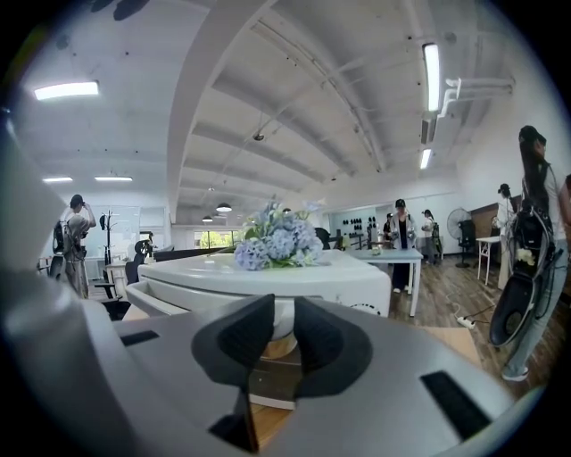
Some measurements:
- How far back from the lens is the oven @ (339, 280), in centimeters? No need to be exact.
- 12 cm.
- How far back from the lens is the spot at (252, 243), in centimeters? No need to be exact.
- 16 cm.
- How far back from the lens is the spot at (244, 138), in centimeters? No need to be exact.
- 309 cm.
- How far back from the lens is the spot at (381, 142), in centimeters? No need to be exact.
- 302 cm.
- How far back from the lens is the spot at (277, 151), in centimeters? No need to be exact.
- 388 cm.
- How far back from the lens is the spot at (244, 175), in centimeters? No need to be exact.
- 479 cm.
